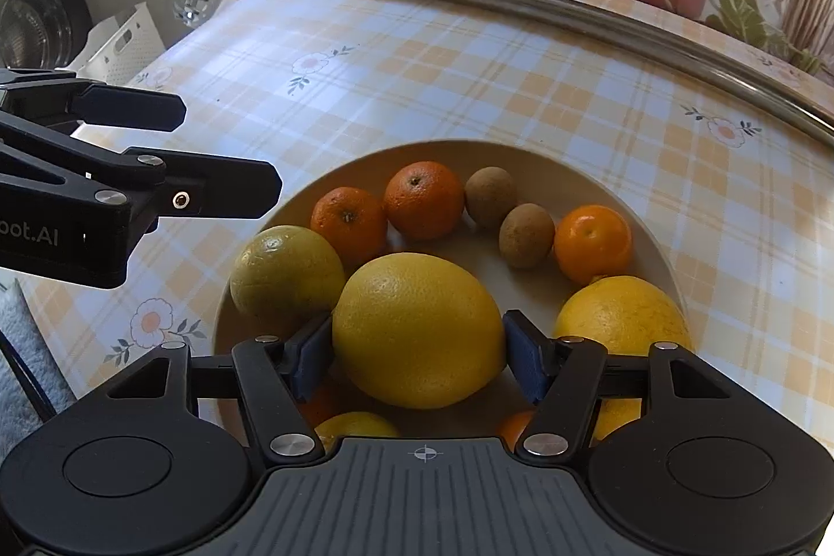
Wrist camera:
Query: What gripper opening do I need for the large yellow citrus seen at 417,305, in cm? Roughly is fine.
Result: approx. 5 cm
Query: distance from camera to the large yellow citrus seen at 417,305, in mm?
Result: approx. 117 mm
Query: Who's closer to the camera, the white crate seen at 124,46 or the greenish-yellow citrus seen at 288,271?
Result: the greenish-yellow citrus
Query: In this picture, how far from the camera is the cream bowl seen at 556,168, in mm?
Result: approx. 204 mm
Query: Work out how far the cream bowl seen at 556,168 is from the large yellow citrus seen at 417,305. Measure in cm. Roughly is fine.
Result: approx. 12 cm
